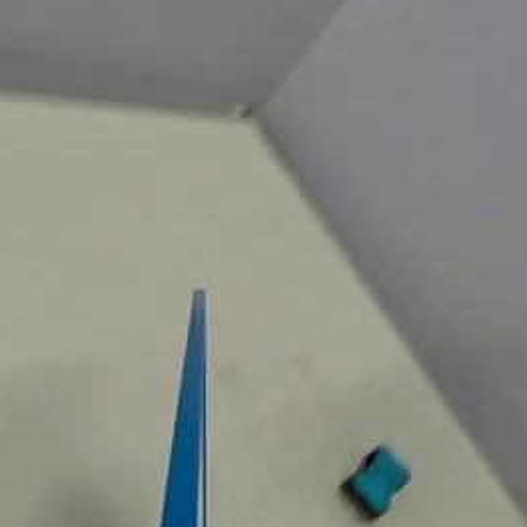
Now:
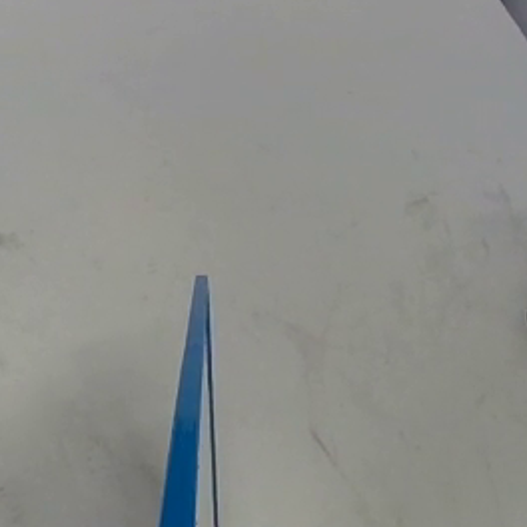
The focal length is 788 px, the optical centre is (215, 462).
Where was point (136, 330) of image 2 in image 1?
out of view
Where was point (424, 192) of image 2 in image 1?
[230, 362]
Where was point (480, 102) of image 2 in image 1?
[274, 267]
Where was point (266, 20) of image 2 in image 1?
[60, 175]
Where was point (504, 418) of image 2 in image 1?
out of view
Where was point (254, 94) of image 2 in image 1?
[51, 256]
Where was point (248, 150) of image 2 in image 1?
[47, 319]
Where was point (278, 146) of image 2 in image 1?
[79, 314]
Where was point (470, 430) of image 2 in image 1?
out of view
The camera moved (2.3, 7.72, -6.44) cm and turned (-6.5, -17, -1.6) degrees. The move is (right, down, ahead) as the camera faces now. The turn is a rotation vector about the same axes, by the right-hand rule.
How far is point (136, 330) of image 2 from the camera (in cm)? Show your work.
Match in image 1: out of view, so can't triangulate
Estimated depth ≈ 49.3 cm
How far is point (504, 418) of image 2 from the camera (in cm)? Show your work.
Match in image 1: out of view, so can't triangulate
Estimated depth ≈ 57.6 cm
